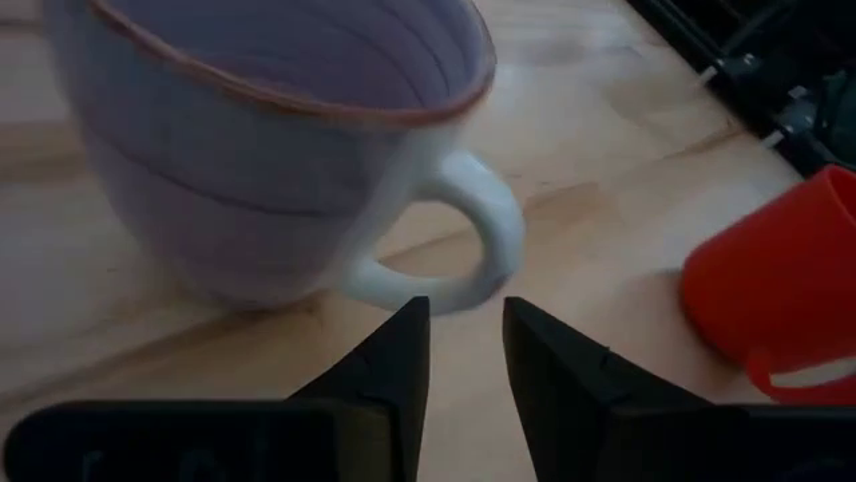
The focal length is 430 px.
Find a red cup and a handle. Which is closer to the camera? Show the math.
Red cup: at (768, 281), depth ≈ 21.0 cm
Handle: at (462, 185), depth ≈ 10.1 cm
Compare the depths: 10.1 < 21.0
Answer: handle
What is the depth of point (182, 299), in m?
0.142
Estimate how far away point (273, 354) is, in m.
0.145
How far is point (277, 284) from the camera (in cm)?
11.9
